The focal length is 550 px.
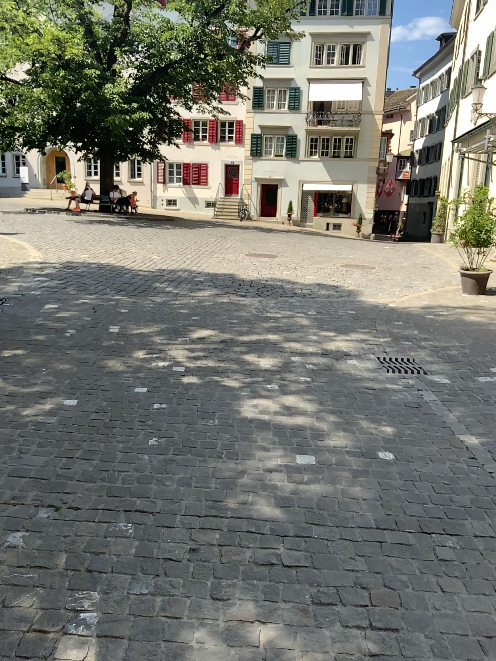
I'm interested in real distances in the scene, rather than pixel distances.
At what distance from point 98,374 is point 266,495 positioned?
205 centimetres

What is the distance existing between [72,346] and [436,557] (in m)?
3.60

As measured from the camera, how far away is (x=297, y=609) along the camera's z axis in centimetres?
192

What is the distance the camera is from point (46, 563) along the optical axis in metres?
2.08

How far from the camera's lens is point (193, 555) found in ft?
7.15

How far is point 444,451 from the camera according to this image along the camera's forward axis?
10.8 feet

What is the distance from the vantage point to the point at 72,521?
235cm

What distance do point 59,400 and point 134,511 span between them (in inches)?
57.8

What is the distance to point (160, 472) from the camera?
9.23 feet

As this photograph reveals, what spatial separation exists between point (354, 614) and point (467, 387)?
297 cm

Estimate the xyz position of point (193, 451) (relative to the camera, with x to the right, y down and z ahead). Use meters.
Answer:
(-0.31, 0.69, 3.08)

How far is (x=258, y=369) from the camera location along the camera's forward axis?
4691 mm

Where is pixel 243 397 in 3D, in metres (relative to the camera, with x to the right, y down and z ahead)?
(-0.05, 0.50, 4.00)

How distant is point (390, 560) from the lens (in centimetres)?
222

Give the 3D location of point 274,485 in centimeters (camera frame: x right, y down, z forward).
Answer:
(12, 79, 276)

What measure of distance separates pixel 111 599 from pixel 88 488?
0.78 meters

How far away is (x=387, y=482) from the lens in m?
2.86

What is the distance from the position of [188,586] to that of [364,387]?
8.83ft
